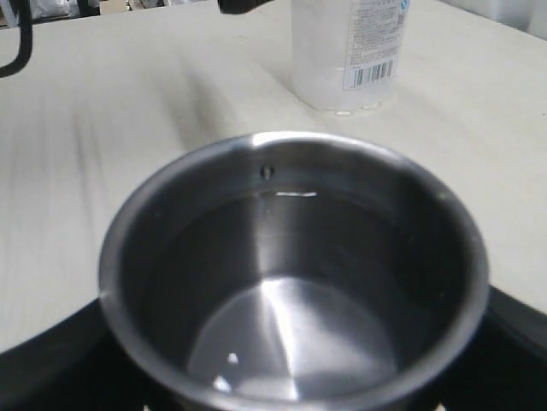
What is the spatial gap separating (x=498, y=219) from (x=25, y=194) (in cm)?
28.6

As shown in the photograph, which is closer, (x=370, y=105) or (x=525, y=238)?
(x=525, y=238)

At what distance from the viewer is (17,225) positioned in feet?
0.818

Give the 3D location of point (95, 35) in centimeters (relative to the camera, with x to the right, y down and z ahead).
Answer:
(-20.2, -17.0, 48.3)

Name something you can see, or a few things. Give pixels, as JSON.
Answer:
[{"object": "cup", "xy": [255, 249]}]

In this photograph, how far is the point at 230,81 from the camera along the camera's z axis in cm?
38.1

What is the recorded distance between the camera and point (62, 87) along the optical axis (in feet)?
1.261

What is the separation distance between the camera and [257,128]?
32.3 centimetres

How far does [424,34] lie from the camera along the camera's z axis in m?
0.452

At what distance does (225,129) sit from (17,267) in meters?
0.161

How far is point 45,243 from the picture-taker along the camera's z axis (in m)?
0.238

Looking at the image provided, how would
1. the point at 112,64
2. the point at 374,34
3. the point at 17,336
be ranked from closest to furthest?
the point at 17,336 < the point at 374,34 < the point at 112,64

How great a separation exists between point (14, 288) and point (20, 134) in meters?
0.155

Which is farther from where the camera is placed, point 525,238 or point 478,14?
point 478,14

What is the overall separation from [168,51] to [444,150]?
29.2cm

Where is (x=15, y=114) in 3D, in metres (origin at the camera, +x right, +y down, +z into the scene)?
(-0.211, -0.059, 0.349)

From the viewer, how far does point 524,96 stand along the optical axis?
0.346m

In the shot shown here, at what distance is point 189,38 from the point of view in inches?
18.20
